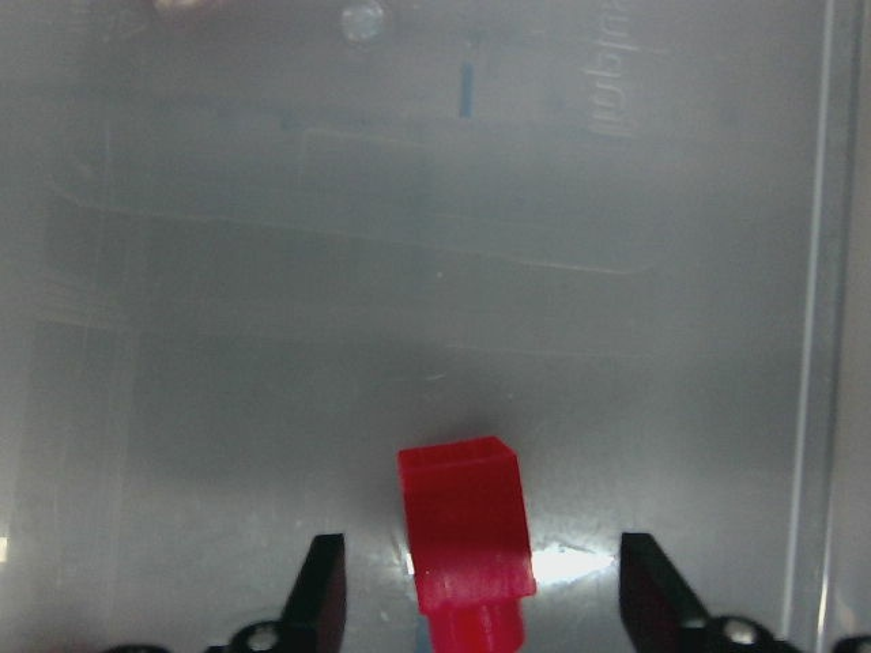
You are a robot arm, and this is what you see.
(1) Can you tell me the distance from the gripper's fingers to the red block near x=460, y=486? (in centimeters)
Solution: 1.9 centimeters
